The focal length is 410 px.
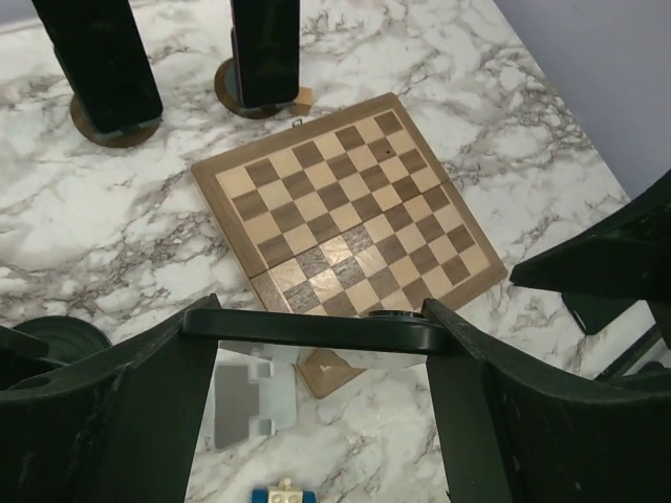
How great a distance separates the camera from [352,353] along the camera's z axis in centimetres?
12.2

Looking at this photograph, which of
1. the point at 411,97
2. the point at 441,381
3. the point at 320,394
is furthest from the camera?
the point at 411,97

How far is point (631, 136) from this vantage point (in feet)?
2.13

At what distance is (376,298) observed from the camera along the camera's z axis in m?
0.46

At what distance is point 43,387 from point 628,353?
683 millimetres

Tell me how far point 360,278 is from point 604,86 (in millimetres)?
532

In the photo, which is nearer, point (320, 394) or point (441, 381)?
point (441, 381)

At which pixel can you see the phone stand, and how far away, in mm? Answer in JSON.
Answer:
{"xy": [243, 398], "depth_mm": 349}

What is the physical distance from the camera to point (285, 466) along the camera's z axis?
41.1cm

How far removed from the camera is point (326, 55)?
1.879 feet

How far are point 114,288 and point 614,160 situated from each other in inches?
30.24

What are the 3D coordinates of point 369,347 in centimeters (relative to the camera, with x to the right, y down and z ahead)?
(0.8, 2.4, 10.9)

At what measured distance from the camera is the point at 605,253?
0.22 meters

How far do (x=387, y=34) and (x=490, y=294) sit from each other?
0.41 meters

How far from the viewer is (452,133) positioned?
0.59m

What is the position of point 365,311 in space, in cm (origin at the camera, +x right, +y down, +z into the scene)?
(3.0, 6.1, 45.4)

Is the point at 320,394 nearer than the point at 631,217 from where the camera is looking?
No

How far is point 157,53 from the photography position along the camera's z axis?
0.50 meters
